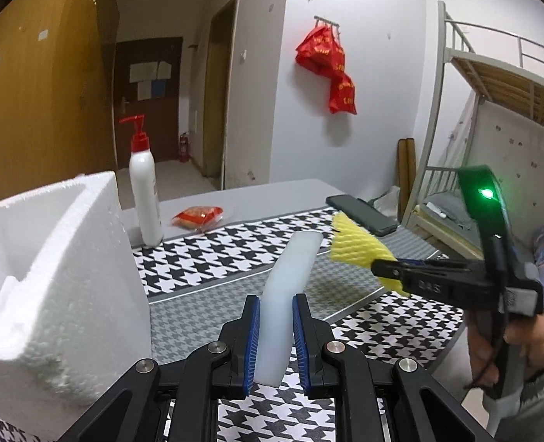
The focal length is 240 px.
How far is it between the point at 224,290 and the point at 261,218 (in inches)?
7.67

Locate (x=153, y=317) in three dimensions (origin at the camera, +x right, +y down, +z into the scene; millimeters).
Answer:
(-135, 106, 229)

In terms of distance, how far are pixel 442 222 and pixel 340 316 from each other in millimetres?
1298

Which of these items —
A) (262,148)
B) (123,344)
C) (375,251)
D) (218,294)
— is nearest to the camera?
(123,344)

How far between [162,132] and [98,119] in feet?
4.55

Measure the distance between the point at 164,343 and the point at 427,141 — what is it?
1458 millimetres

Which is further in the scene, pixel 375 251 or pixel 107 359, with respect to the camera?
pixel 375 251

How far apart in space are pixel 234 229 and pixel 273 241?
71 millimetres

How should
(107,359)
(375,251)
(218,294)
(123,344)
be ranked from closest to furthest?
1. (107,359)
2. (123,344)
3. (375,251)
4. (218,294)

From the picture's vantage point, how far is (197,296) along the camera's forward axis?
26.7 centimetres

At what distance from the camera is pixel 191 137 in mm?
3261

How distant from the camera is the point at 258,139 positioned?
151.2 cm

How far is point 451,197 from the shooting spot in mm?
1354

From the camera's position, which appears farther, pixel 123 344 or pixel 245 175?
pixel 245 175

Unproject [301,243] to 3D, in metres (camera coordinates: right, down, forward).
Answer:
(0.020, 0.015, 0.158)

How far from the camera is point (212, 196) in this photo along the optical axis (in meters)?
0.52

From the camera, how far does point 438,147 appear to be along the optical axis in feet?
5.89

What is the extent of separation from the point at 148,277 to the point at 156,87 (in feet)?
11.98

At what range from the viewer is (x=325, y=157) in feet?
5.28

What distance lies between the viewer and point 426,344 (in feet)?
0.70

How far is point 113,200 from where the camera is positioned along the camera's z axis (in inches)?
6.20

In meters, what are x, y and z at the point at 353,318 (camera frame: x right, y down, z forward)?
(0.096, 0.113, 0.252)

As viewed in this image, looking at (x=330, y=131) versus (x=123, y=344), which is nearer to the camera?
(x=123, y=344)
